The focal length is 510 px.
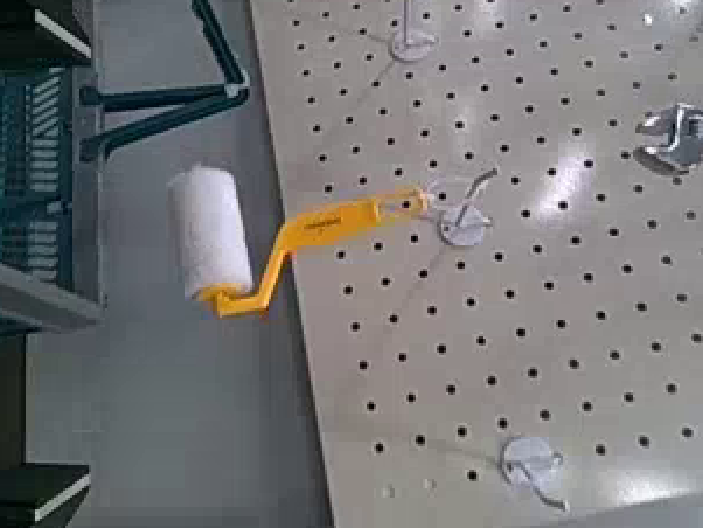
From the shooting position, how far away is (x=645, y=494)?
1.072ft

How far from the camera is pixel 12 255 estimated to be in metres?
0.330

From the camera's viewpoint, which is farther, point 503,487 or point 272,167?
point 272,167

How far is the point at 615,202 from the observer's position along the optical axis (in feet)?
1.256

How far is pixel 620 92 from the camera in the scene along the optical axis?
0.408m

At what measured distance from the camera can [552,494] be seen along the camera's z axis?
332mm

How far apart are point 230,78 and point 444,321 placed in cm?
22.6

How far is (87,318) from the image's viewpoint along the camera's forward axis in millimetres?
301

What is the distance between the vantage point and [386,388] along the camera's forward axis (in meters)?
0.362

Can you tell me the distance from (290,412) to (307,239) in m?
0.156

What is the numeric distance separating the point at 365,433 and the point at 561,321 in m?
0.161

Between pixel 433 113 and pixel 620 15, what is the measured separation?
18.1 centimetres

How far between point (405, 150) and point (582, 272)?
0.165 meters

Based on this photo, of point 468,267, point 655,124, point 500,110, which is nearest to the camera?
point 655,124

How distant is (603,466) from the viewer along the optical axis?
0.334 m

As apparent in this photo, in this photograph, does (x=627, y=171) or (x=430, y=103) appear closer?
(x=627, y=171)

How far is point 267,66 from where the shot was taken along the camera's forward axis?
45.5cm

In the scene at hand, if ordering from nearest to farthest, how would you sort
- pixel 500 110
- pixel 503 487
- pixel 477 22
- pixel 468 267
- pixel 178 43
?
pixel 503 487
pixel 468 267
pixel 500 110
pixel 477 22
pixel 178 43

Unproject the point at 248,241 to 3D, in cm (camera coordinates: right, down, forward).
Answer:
(-9.0, -1.9, 44.2)

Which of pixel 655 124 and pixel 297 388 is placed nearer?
pixel 655 124

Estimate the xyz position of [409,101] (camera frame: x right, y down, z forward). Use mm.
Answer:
(49, -137, 427)

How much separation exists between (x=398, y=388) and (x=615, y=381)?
14.9 cm

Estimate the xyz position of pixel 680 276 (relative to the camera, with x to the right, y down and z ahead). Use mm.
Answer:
(236, 9, 363)
